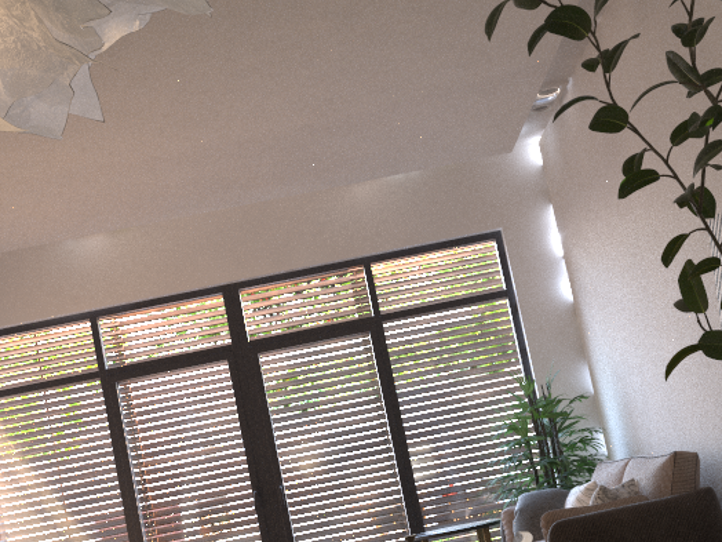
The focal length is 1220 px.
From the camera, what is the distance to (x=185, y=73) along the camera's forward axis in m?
6.68

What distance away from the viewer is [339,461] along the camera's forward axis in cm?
984

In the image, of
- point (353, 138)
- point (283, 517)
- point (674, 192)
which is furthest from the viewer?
point (283, 517)

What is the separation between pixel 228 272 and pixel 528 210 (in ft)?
8.21

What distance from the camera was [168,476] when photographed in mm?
9816

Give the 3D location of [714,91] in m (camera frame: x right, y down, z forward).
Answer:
(1.66, -0.84, 5.80)

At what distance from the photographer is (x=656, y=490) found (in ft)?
21.4

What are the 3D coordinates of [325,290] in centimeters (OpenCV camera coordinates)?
(-29, 16, 1009)

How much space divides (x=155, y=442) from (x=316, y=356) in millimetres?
1485

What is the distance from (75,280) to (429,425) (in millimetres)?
3110

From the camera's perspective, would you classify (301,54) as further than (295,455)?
No

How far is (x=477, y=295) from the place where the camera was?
10.0 meters

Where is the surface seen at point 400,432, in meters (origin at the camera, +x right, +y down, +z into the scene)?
(0.32, 1.31, 9.81)

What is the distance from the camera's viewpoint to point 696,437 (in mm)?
7109

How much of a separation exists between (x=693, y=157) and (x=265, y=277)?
4553 millimetres

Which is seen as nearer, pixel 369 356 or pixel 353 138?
pixel 353 138

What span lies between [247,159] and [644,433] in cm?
332

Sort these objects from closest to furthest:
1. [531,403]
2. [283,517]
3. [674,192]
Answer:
1. [674,192]
2. [531,403]
3. [283,517]

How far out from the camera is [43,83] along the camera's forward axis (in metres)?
1.83

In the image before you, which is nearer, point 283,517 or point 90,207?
point 90,207

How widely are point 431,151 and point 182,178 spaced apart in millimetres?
1904

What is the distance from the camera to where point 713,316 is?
21.0 ft

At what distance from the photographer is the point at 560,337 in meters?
9.85
